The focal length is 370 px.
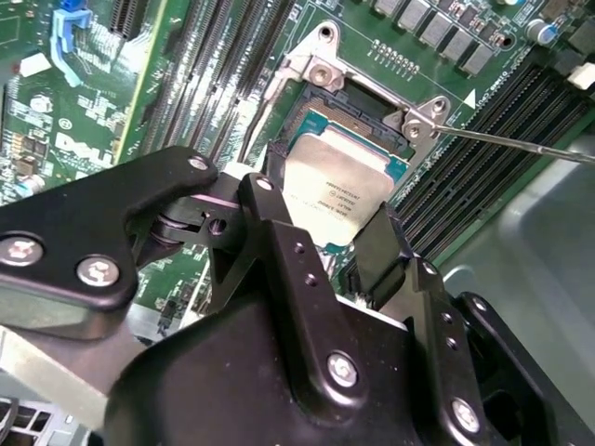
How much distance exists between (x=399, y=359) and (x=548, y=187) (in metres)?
0.14

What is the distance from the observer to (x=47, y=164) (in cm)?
17.4

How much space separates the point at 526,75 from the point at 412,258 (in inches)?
3.47

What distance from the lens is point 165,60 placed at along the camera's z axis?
134 mm

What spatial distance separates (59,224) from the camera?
0.214 ft

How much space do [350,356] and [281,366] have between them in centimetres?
1.3

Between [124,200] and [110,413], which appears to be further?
[124,200]

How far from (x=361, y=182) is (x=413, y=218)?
0.06 meters

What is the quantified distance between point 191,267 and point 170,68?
0.364 feet

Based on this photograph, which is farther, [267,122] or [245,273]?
[267,122]

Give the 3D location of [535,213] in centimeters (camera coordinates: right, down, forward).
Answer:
(11.3, -0.4, 17.2)

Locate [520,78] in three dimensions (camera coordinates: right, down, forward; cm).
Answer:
(8.7, -5.6, 14.2)

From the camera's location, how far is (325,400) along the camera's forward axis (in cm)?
5.7

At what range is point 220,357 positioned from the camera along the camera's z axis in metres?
0.06

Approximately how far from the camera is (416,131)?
155mm

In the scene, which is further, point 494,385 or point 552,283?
point 552,283

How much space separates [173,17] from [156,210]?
7.2cm

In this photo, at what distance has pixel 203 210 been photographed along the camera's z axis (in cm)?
10.1

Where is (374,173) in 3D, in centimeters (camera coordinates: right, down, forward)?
(3.0, -1.8, 14.3)

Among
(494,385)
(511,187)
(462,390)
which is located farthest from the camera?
(511,187)

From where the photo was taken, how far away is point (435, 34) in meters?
0.13

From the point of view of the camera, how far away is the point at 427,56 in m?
0.14

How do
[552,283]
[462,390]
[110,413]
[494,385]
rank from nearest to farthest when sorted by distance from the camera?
[110,413] → [462,390] → [494,385] → [552,283]
